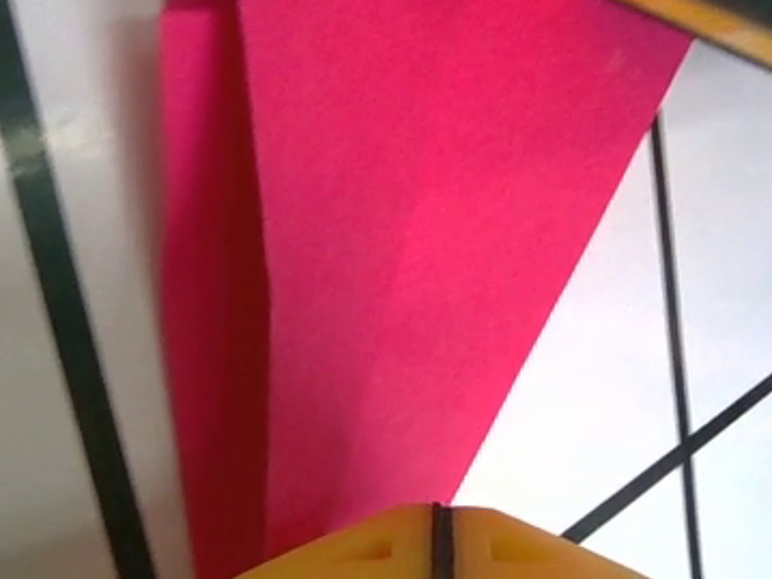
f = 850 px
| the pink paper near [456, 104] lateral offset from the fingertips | right by 0.002 metres |
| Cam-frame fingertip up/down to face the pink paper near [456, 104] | up |
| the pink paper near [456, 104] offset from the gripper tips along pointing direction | 0.039 metres |
